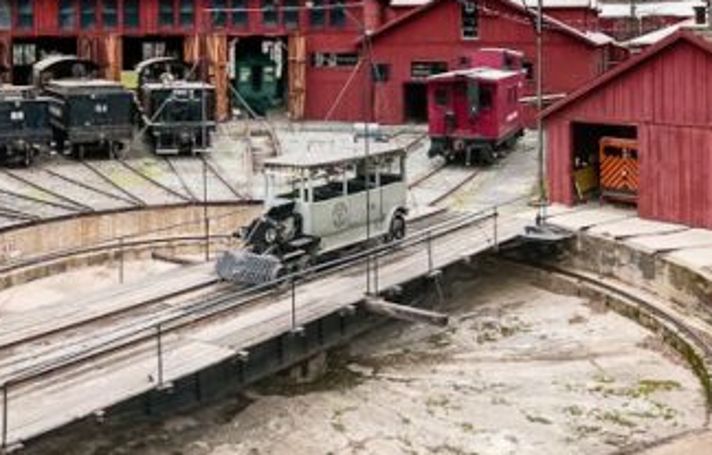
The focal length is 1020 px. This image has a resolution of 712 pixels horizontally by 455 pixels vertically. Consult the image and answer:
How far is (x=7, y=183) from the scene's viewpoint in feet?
97.4

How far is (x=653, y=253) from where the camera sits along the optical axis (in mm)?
22709

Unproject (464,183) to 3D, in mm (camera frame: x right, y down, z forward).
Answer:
(3209, -1357, 31629)

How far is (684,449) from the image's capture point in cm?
1306

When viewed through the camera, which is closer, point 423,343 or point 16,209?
point 423,343

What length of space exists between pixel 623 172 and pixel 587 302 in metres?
5.91

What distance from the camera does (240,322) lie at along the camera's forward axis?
18.4 meters

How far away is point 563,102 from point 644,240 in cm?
508

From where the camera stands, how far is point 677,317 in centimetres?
2118

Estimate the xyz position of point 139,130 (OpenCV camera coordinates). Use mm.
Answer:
(-8235, -3675, 37868)

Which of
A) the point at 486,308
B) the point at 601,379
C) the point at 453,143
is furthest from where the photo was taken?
the point at 453,143

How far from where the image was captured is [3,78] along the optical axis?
37352 millimetres

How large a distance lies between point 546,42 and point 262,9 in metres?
12.4

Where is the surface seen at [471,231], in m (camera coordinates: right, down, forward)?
(2.71, 0.09, 25.24)

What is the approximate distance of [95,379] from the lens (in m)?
15.4

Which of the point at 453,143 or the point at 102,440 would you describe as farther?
the point at 453,143

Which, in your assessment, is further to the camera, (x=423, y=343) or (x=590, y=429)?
(x=423, y=343)

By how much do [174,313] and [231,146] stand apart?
62.4ft

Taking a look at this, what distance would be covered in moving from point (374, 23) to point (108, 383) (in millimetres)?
33166

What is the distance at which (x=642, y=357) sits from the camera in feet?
66.2

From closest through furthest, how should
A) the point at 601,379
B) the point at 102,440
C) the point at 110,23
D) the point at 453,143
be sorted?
the point at 102,440, the point at 601,379, the point at 453,143, the point at 110,23

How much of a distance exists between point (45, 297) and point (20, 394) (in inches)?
317

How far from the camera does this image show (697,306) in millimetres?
20993
